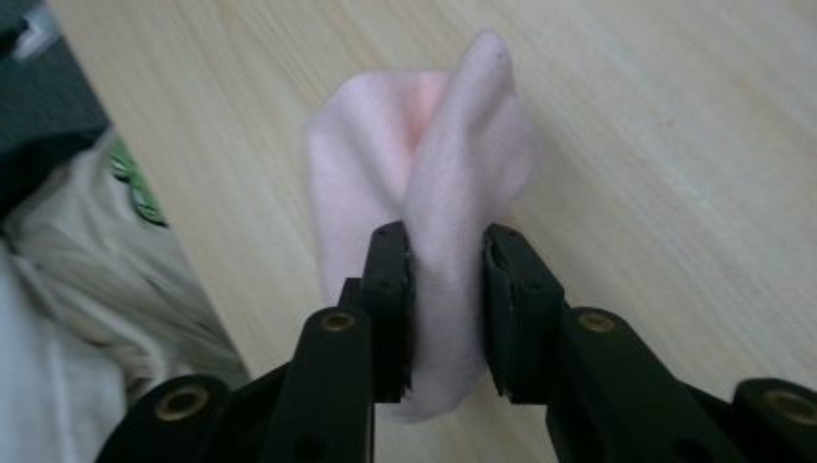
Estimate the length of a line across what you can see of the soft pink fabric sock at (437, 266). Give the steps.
True size ≈ 8.5 cm
Endpoints: (409, 69), (457, 405)
Size in the image = √((457 − 409)² + (405 − 69)²) = 339 px
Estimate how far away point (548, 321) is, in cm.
7.3
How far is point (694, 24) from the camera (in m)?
0.13
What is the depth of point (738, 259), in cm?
12.1
